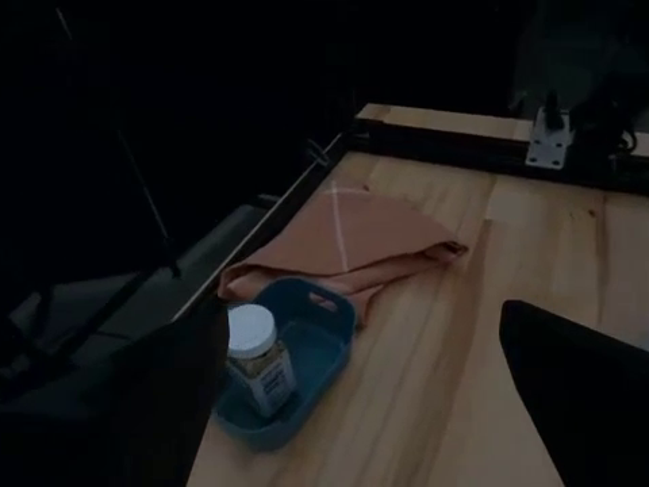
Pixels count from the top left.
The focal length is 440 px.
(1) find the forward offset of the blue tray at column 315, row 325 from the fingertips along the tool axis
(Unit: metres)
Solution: 0.312 metres
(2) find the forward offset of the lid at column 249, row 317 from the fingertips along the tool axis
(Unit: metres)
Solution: 0.213 metres
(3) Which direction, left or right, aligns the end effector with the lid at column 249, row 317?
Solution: left
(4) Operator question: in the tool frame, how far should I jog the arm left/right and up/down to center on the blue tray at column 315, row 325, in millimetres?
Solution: left 25 millimetres; down 181 millimetres
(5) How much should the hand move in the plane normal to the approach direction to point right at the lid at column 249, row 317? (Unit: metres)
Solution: left 0.074 metres; down 0.116 metres
